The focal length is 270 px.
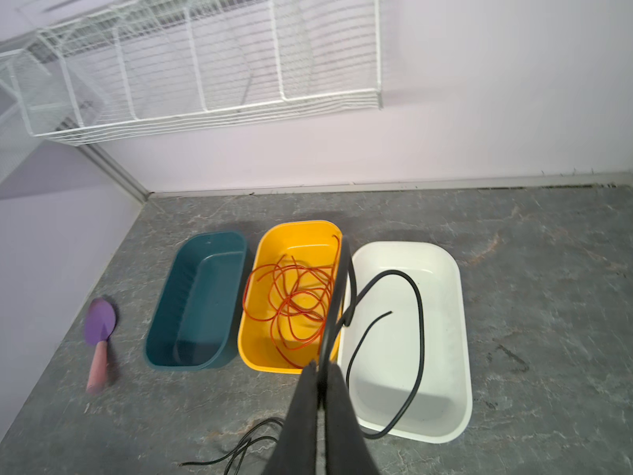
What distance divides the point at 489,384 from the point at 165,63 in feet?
2.318

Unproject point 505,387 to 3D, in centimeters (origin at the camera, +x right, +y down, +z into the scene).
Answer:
(25.4, 18.9, 36.1)

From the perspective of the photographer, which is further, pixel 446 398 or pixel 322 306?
pixel 322 306

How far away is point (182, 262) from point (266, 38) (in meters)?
0.427

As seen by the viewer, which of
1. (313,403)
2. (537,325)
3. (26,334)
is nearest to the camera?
(313,403)

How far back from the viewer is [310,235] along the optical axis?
52.6 centimetres

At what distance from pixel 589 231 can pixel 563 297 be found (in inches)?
4.98

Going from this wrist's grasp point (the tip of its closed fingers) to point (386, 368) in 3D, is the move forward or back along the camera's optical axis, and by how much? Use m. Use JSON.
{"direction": "forward", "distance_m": 0.310}

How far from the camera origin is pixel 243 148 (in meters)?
0.613

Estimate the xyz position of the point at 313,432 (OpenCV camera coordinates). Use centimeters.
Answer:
(-0.1, 4.4, 6.6)

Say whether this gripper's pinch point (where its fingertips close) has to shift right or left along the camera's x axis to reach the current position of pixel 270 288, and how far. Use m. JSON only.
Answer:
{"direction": "left", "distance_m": 0.087}

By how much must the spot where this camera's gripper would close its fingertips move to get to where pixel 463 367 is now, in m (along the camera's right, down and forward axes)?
(0.182, 0.103, 0.236)

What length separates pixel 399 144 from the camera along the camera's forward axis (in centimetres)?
52.5

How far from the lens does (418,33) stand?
370 millimetres

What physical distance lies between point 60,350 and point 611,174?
1162 millimetres

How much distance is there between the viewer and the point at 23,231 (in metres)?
0.589

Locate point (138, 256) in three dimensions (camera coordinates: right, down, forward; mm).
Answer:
(-453, 44, 685)

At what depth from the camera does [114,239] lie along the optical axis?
0.755 m

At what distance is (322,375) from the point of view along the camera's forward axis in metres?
0.087

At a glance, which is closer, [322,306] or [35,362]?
[322,306]

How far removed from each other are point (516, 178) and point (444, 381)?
1.303 ft

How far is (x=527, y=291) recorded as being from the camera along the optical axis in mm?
409

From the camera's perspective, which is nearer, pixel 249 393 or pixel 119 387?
pixel 249 393

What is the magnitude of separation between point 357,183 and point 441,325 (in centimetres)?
34.4

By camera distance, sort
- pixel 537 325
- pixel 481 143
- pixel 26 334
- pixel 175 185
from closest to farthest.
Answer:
pixel 537 325, pixel 481 143, pixel 26 334, pixel 175 185

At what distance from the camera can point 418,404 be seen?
1.225 ft

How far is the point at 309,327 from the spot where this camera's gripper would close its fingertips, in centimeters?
38.4
